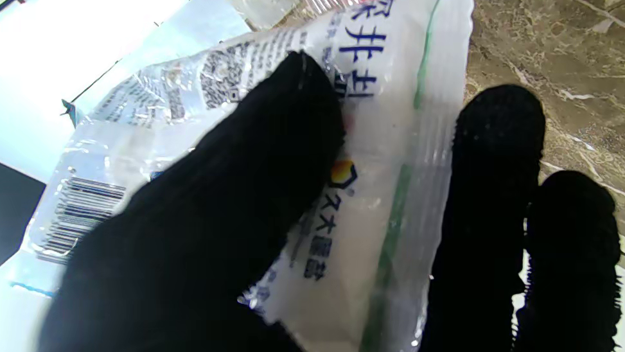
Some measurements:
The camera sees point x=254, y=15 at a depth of 0.8 m.
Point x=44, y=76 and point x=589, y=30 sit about 3.5 m from each other.
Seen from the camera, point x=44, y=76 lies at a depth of 2.8 m.
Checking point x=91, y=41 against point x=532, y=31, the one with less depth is point x=532, y=31.
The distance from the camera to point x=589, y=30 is 0.2 m.
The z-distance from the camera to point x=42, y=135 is 3.1 m.
